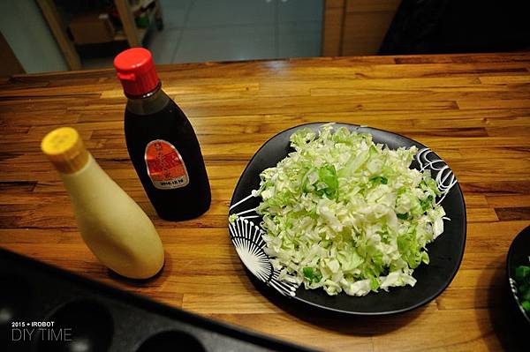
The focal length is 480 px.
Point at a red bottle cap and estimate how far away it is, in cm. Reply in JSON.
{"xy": [136, 71], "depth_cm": 39.2}
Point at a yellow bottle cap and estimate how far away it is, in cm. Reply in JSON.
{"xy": [64, 150], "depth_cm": 33.7}
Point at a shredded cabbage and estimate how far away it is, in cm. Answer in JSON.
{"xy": [348, 213], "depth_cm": 46.3}
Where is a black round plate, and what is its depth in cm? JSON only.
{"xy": [345, 303], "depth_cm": 43.5}
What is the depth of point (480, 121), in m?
0.650
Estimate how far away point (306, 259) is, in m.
0.463
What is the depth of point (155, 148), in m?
0.452
